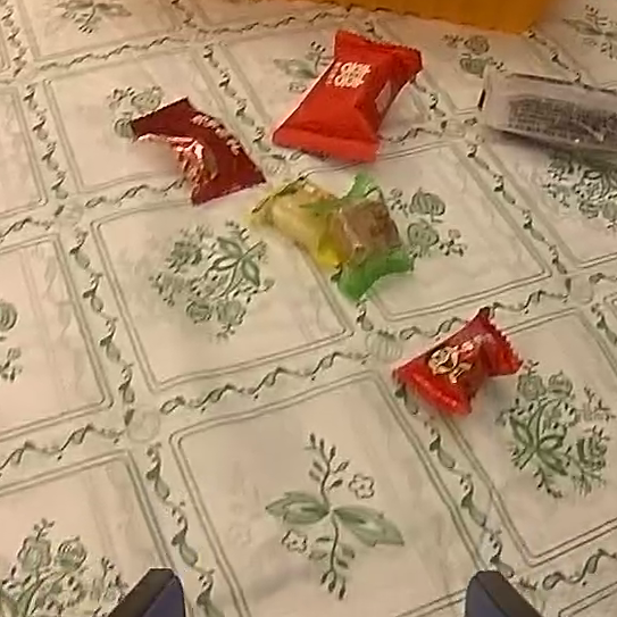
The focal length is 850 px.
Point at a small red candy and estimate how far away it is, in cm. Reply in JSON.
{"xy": [458, 365], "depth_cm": 27.8}
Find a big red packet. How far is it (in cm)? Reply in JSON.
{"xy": [348, 94], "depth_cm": 33.9}
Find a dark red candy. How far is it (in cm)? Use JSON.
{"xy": [197, 150], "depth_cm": 32.4}
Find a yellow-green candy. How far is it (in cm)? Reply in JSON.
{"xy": [335, 224], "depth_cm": 30.5}
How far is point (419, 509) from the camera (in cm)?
26.4
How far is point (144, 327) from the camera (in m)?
0.29
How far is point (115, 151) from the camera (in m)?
0.34
